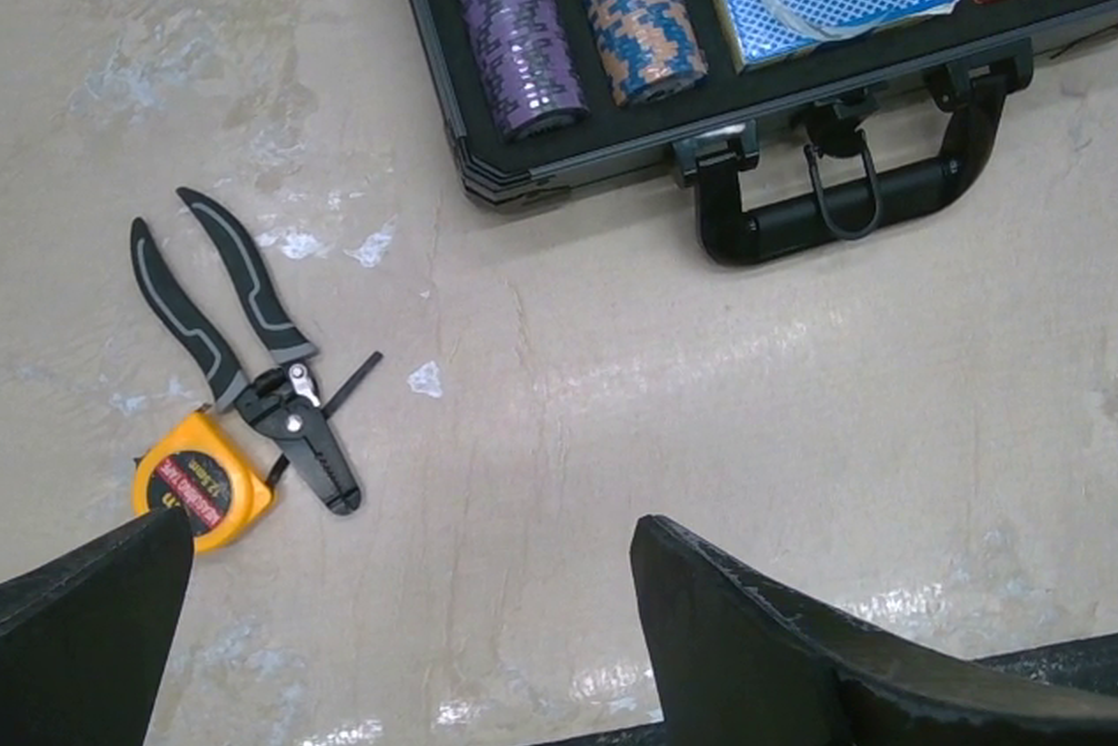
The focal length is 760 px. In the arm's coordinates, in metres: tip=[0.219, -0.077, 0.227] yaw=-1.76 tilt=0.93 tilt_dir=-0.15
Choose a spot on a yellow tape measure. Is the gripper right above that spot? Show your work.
Yellow tape measure: at (196, 474)
Where the gripper would land: (452, 493)
Gap right in the picture ≈ -0.117 m
Gap up in the picture ≈ 0.008 m
Picture right, in the arm's axes = (cos(yaw), sin(yaw)) = (cos(-1.76), sin(-1.76)) = (-0.188, -0.982)
Picture up, in the arm's axes = (-sin(yaw), cos(yaw)) = (0.982, -0.188)
Move = gap right × picture right + gap up × picture up = -0.117 × (-0.188, -0.982) + 0.008 × (0.982, -0.188) = (0.030, 0.113) m
New position = tip + move = (0.219, -0.077) + (0.030, 0.113) = (0.249, 0.036) m
Distance to move = √(0.030² + 0.113²) = 0.117 m
Lined up (within 0.02 m)? 0.117 ≥ 0.02, so no
